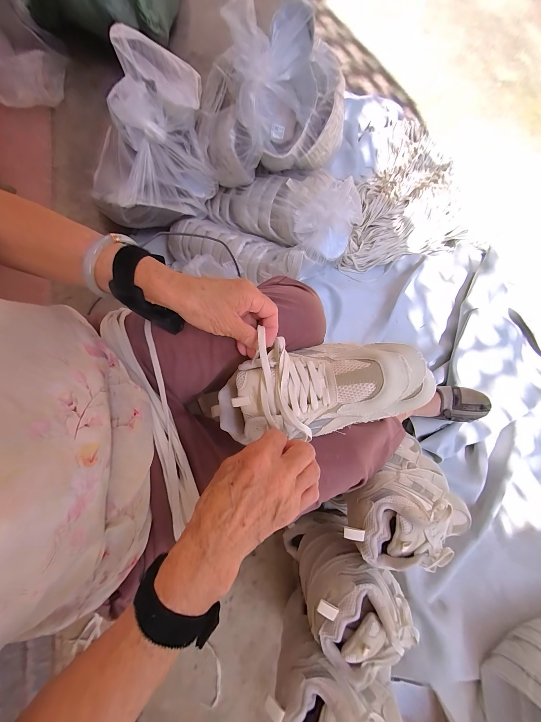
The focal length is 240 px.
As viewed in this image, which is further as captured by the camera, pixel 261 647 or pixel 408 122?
pixel 408 122

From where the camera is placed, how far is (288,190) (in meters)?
0.615

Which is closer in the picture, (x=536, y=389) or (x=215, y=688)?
(x=215, y=688)

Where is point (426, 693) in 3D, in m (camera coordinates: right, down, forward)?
(0.362, 0.769, 0.568)

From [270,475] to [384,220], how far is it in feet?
2.776

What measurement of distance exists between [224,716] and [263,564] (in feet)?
1.100

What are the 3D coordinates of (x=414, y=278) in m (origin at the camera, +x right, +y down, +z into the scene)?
(0.445, -0.254, 0.755)

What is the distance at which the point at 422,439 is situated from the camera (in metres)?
0.627

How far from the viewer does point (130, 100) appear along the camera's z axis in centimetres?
48.7

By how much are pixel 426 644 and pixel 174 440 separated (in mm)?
744

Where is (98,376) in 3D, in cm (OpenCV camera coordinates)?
(-18.2, 1.7, 26.0)

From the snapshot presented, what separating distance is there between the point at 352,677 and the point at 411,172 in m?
1.248

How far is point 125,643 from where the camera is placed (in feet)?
0.552

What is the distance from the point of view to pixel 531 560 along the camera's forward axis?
61.6 cm

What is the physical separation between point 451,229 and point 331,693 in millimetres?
1129

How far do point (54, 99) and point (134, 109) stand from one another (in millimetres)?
844

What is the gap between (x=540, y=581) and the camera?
0.600 metres

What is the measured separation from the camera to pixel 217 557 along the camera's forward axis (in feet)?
0.614

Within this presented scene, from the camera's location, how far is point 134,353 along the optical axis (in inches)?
12.92

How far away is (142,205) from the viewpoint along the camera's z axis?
1.908 feet

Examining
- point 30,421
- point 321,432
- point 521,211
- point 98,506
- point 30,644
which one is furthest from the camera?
point 521,211

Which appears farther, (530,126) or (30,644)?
(530,126)

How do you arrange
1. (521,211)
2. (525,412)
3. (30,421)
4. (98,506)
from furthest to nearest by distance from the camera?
(521,211)
(525,412)
(98,506)
(30,421)
